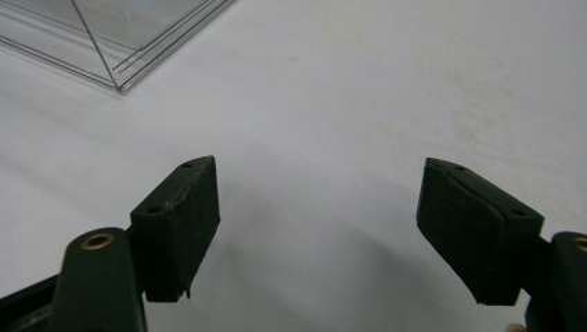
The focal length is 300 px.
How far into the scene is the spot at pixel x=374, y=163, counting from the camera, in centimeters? 14.0 cm.
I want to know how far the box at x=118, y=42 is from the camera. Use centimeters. 17.5 cm.
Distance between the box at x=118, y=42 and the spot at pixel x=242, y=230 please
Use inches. 5.5 in.
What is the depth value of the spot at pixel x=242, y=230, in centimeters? 11.7 cm.
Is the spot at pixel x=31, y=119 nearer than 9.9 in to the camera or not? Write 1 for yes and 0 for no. 1
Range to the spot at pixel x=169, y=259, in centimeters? 6.6 cm.
